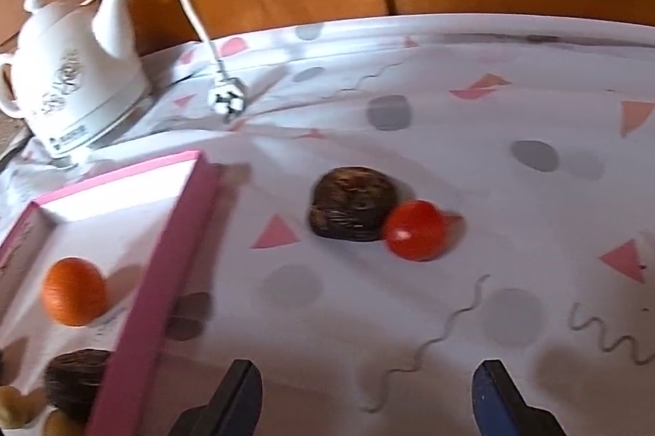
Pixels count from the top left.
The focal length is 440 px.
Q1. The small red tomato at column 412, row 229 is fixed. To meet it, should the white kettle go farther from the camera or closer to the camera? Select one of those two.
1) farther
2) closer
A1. 2

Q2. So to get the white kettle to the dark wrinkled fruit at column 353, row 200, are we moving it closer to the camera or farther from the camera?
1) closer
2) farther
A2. 1

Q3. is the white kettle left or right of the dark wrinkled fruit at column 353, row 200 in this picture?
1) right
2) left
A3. 2

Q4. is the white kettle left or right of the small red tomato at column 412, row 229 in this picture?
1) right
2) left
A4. 2

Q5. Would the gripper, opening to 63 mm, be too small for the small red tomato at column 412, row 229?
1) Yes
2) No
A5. 2

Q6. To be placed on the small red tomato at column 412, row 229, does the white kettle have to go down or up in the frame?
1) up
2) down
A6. 2

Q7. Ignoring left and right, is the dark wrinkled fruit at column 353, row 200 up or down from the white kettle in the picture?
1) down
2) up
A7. 1

